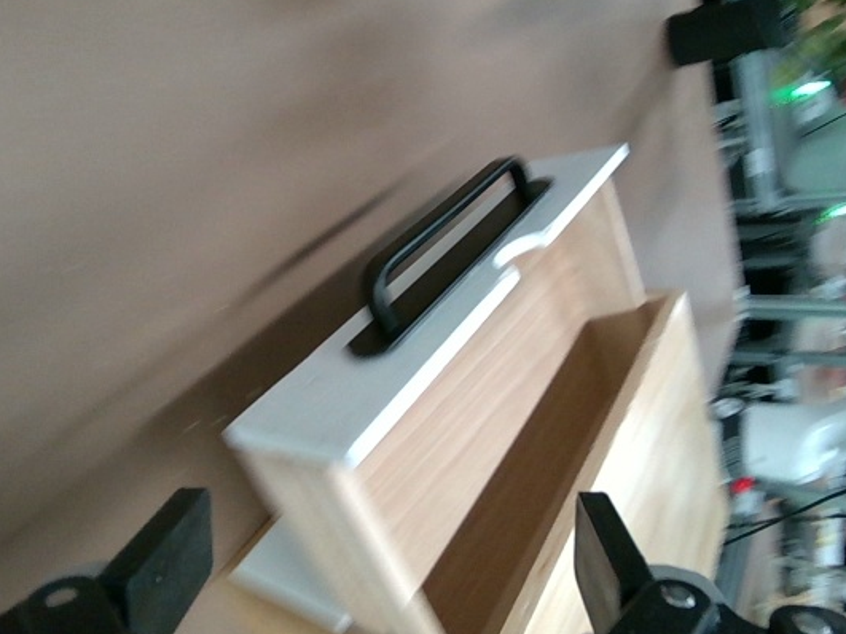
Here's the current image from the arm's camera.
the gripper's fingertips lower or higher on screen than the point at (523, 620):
higher
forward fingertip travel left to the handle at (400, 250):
18 cm
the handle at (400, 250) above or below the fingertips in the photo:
above
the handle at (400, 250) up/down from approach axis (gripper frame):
6 cm up
